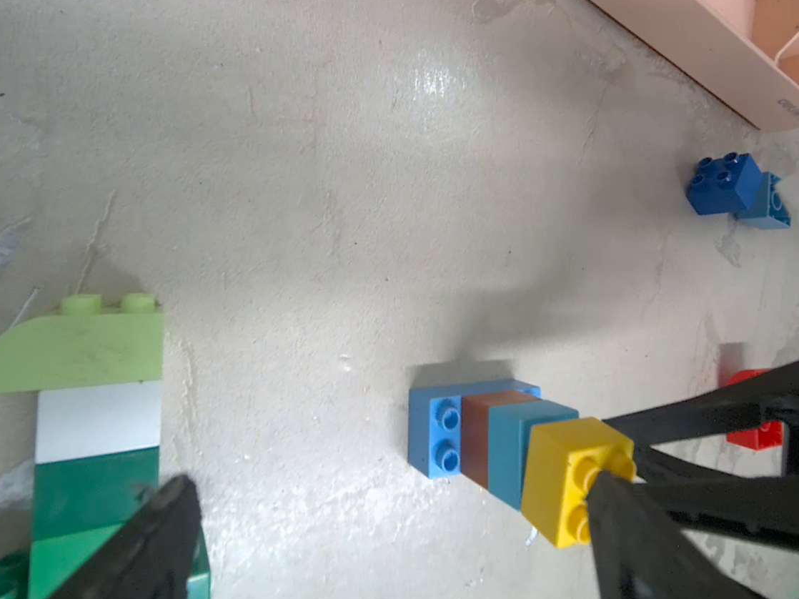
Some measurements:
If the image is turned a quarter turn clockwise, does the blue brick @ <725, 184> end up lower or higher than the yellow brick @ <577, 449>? Lower
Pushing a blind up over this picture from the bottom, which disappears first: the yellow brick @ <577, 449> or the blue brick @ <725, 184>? The yellow brick
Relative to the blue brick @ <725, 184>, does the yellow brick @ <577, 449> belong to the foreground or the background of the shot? The foreground
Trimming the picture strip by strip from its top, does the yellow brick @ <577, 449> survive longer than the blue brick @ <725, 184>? Yes
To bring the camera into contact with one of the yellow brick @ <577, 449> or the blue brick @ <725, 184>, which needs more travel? The blue brick
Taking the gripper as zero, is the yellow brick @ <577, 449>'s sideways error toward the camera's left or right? Right
